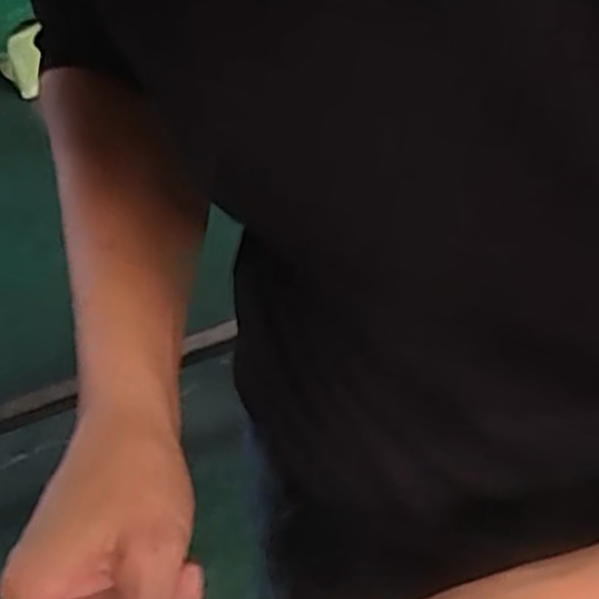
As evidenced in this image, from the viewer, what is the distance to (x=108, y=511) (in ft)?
0.870

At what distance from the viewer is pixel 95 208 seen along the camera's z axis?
13.42 inches

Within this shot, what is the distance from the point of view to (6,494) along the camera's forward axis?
1384 millimetres

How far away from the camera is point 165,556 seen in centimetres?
26.1

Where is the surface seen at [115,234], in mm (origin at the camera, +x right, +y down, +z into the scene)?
(-75, -25, 332)

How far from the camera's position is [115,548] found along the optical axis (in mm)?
261

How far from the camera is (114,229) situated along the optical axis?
33.3cm

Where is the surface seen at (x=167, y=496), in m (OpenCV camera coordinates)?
(-0.046, 0.069, 0.273)

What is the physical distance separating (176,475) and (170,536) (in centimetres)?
2.4

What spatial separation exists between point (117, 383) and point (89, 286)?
0.049 m

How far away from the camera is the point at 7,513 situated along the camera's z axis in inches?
54.01

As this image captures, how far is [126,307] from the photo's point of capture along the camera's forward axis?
31.8 centimetres

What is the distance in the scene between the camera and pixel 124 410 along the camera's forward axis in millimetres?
291

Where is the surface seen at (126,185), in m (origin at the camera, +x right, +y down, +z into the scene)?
(-0.074, -0.047, 0.351)
